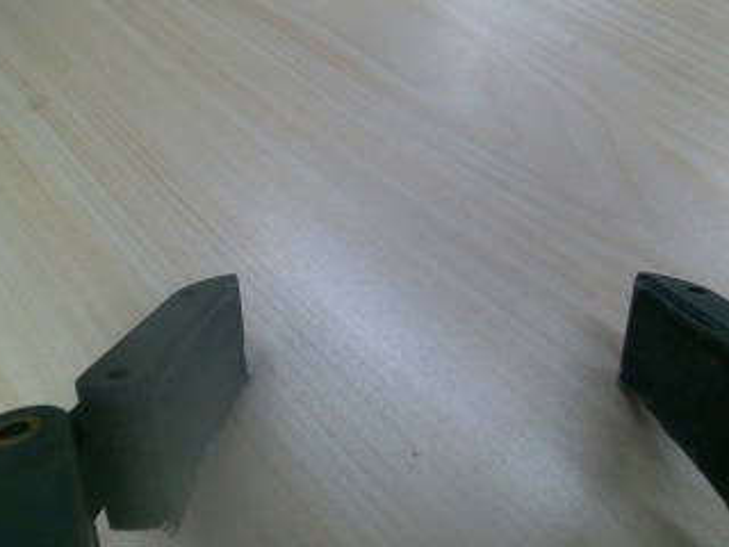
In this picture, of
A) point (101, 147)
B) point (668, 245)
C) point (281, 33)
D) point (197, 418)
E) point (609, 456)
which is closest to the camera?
point (197, 418)

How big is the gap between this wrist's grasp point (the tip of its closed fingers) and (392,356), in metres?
0.016

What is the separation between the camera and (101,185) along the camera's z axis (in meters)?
0.132

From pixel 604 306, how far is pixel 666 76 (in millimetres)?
83

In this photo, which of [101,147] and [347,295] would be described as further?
[101,147]

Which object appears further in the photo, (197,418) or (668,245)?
(668,245)

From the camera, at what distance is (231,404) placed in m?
0.099

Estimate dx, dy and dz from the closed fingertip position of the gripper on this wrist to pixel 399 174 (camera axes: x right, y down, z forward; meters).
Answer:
(-0.006, -0.032, 0.017)

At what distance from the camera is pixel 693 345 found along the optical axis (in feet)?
0.228

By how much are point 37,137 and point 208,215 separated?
0.194 feet

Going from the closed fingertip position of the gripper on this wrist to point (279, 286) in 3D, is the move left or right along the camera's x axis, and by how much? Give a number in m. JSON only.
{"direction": "left", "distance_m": 0.034}

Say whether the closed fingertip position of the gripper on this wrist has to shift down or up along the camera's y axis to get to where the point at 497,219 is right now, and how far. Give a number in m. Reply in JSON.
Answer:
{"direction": "up", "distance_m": 0.020}

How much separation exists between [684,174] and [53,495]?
0.475 feet

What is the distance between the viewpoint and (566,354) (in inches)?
4.07

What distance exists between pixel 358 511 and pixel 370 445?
12 mm

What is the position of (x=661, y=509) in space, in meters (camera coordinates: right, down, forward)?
(0.055, 0.044, 0.088)

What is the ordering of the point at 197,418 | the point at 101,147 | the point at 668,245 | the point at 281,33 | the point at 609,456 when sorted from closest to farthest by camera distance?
the point at 197,418, the point at 609,456, the point at 668,245, the point at 101,147, the point at 281,33

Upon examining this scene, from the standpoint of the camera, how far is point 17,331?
113 millimetres

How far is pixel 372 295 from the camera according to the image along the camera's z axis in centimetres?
11.3

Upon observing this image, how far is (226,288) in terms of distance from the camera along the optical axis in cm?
8.7

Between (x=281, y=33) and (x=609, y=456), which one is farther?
(x=281, y=33)

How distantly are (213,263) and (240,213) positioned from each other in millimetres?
15

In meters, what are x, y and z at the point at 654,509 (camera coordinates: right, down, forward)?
(0.054, 0.044, 0.088)

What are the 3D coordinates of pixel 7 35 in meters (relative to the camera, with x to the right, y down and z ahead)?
(-0.115, -0.077, 0.165)

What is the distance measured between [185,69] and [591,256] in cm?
12.8

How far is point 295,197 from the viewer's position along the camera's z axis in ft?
0.417

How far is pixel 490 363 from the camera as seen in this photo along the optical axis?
10.4 centimetres
